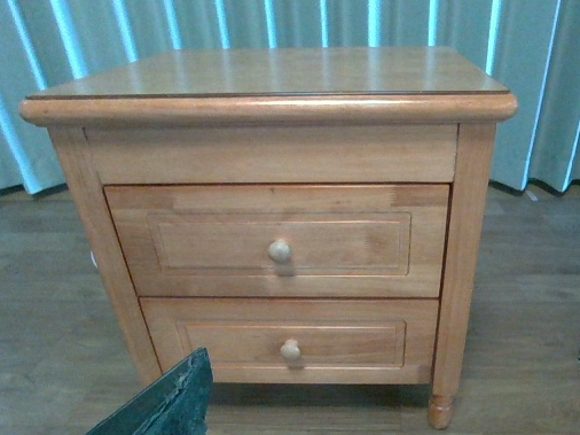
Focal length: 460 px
Compared with the fingertips, the drawer at pixel (251, 240) sits off to the side by 0.12 m to the left.
The lateral move that lines the hand up with the round knob at pixel (279, 250) is 0.09 m to the left.
Along where the gripper points, the separation between its tips and the drawer at pixel (251, 240) is 0.37 m.
